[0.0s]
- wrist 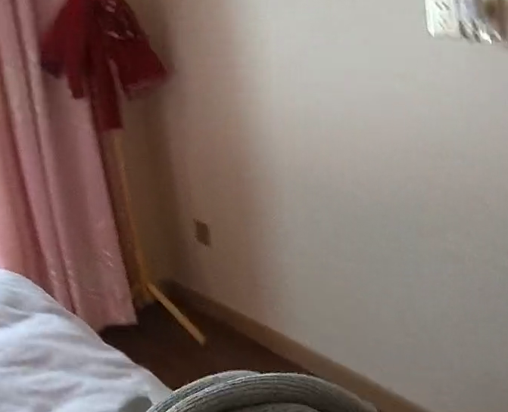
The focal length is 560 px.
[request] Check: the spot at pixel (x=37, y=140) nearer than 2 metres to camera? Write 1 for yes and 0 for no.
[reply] 1
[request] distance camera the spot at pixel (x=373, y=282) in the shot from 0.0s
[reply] 1.43 metres
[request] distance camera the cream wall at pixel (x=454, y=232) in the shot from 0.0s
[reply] 1.21 metres
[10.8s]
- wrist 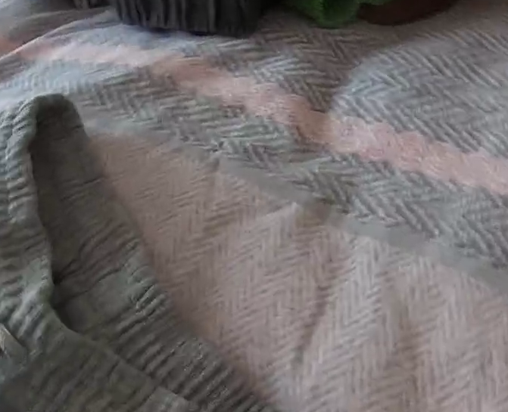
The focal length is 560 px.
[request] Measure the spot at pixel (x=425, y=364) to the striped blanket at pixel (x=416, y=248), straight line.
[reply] 0.06 metres
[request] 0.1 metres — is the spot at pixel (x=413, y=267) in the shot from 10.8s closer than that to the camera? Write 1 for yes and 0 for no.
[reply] 0
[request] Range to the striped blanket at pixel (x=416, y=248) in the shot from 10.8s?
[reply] 0.25 metres
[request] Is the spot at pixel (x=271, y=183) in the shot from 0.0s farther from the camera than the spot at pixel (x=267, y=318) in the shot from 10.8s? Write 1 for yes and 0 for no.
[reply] 1
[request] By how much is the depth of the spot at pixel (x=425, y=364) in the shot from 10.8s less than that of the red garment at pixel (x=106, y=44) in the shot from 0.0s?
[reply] 1.50 metres
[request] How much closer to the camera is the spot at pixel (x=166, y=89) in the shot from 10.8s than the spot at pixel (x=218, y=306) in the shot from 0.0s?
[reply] 1.65 metres
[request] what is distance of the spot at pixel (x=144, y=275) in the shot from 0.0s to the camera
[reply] 1.96 metres
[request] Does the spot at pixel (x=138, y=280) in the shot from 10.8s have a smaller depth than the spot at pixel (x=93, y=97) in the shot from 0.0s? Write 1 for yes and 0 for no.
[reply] 1
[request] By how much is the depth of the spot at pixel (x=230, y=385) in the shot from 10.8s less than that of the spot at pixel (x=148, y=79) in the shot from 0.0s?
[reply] 1.59 metres
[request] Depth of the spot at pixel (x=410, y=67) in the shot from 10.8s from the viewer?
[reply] 0.33 metres
